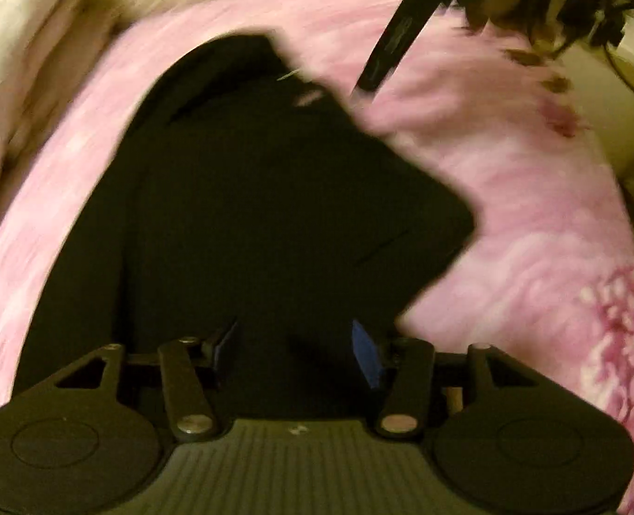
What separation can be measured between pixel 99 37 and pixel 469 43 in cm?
74.6

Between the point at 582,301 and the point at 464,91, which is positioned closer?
the point at 582,301

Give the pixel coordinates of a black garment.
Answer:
(257,203)

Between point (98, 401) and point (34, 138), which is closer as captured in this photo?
point (98, 401)

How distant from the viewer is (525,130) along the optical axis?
320mm

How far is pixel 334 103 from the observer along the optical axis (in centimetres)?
35.5

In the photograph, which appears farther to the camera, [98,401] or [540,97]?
[540,97]

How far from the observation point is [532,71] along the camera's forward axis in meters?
0.361

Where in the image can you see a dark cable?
(616,69)

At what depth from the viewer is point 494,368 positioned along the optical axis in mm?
85

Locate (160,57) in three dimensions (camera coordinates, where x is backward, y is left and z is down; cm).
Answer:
(-51.8, 28.8, -37.1)

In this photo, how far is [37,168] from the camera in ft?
1.457

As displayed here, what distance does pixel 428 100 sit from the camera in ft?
1.173

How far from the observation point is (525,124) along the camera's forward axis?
32.3 cm

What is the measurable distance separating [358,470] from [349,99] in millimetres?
397

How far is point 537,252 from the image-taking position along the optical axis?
25.8 cm

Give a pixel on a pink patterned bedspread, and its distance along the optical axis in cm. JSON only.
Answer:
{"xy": [514, 203], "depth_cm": 28.6}

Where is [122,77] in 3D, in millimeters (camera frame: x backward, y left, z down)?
(-516, 366, -342)

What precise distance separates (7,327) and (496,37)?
81.6 centimetres

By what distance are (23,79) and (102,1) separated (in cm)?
35.9
